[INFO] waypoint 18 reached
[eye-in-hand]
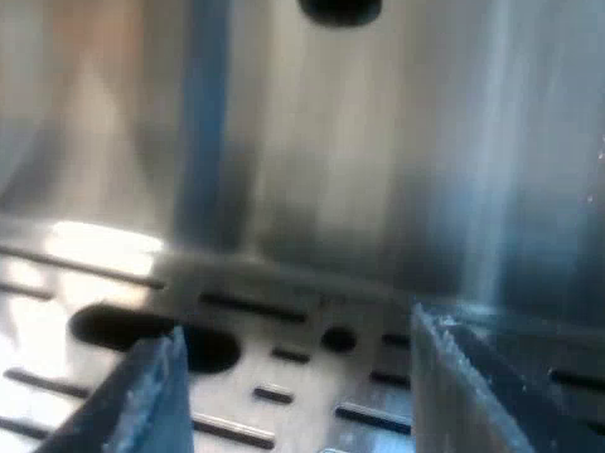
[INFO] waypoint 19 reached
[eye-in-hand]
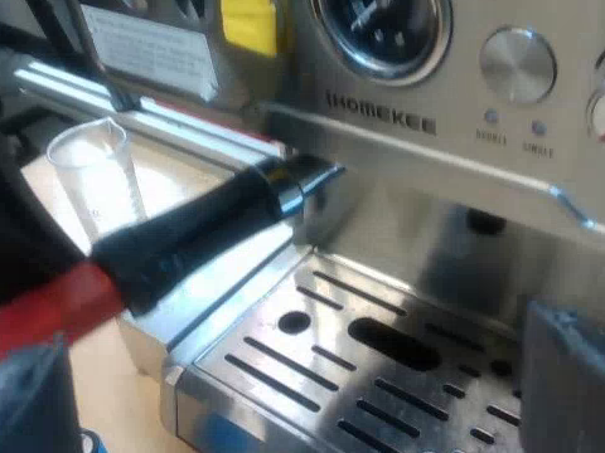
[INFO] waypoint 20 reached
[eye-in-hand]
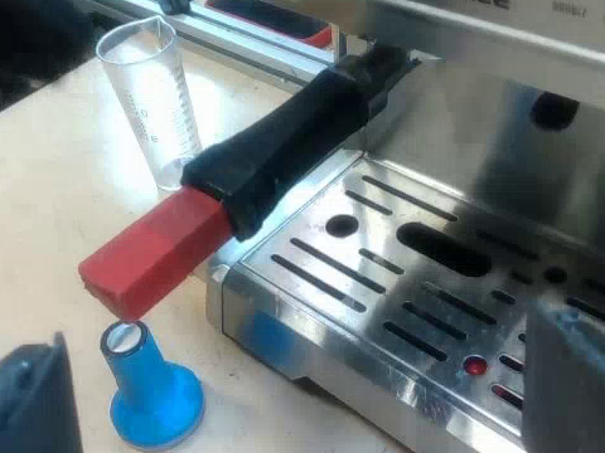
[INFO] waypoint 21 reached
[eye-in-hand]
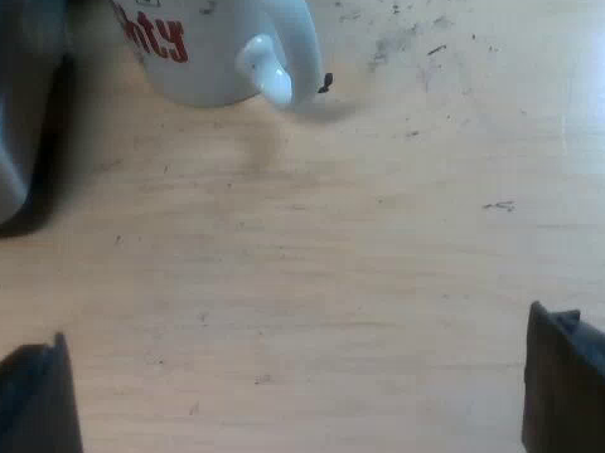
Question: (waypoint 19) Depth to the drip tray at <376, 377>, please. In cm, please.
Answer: about 40.2 centimeters

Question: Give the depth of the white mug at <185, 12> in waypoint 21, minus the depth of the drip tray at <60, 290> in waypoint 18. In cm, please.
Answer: 6.8 centimeters

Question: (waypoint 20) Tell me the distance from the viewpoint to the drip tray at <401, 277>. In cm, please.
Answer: about 40.1 centimeters

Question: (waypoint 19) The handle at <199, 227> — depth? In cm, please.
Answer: about 30.8 centimeters

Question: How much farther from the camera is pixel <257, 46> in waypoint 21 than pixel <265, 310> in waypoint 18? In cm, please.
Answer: 10.0 centimeters

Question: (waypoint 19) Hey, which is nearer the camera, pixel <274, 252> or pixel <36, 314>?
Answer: pixel <36, 314>

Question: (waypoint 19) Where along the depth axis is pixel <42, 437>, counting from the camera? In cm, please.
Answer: about 9.1 centimeters

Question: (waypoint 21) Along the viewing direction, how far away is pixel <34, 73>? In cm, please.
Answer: about 35.2 centimeters

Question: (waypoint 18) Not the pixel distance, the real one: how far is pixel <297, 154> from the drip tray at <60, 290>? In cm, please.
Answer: about 9.0 centimeters

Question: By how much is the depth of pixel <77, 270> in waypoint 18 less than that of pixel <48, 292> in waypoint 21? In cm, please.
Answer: 7.1 centimeters

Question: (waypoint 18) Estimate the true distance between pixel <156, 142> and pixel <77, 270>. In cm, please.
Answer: about 5.2 centimeters

